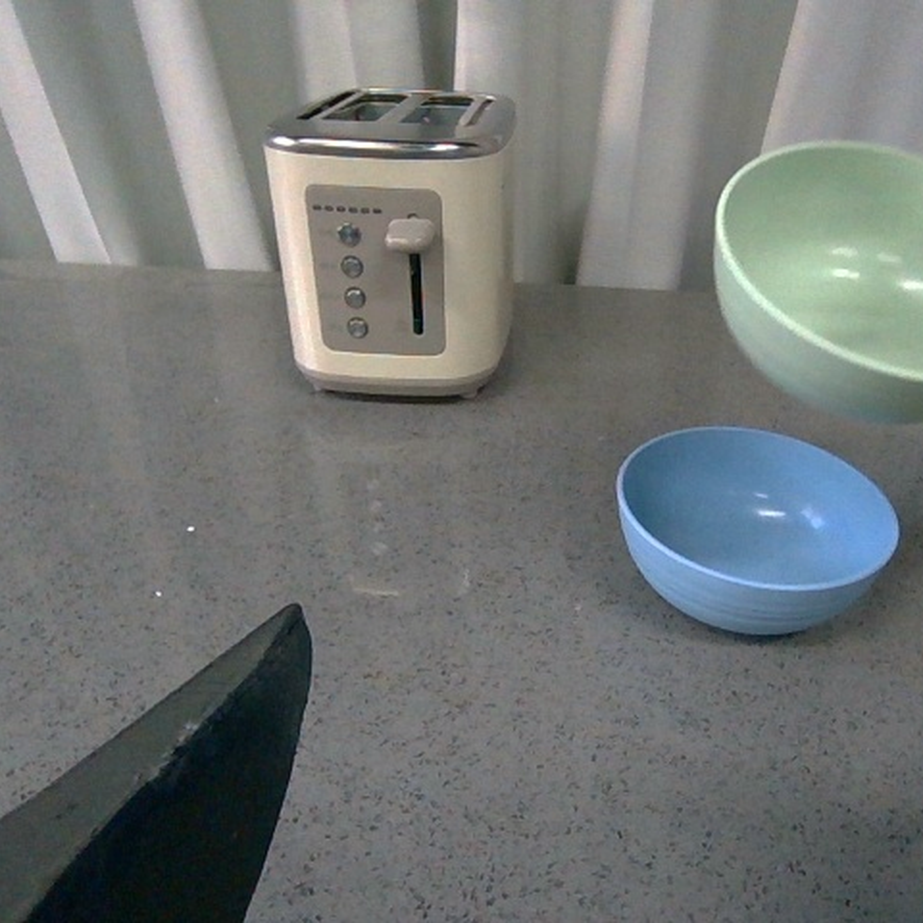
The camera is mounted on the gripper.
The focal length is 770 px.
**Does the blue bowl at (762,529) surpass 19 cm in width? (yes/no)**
no

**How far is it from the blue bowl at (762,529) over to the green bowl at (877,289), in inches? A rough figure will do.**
My estimate is 5 in.

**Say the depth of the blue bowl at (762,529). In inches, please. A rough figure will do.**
About 16 in.

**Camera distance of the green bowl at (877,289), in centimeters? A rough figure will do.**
37 cm from the camera.

